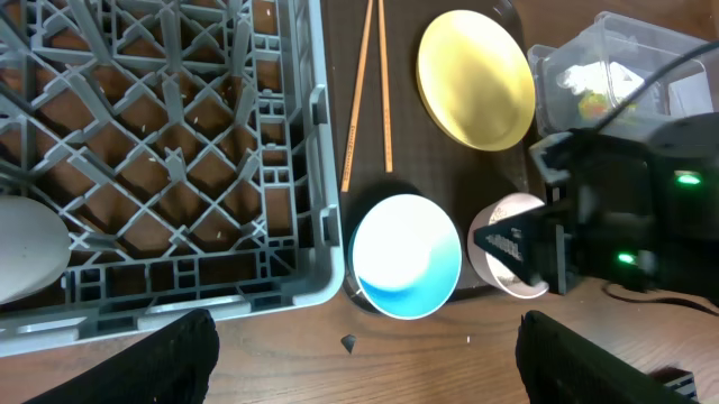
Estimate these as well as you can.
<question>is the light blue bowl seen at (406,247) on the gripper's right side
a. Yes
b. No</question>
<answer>a. Yes</answer>
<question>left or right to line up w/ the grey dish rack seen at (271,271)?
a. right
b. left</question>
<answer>b. left</answer>
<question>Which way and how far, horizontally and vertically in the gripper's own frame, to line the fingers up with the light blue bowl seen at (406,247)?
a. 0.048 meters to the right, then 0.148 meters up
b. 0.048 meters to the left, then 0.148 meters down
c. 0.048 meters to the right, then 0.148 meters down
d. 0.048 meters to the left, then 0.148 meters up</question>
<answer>c. 0.048 meters to the right, then 0.148 meters down</answer>
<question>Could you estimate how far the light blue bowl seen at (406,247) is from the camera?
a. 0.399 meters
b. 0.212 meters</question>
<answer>a. 0.399 meters</answer>
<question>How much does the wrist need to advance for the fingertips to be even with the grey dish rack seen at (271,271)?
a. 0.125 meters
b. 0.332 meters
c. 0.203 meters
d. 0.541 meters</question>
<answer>c. 0.203 meters</answer>
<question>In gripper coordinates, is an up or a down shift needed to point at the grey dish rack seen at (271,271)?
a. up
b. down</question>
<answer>b. down</answer>
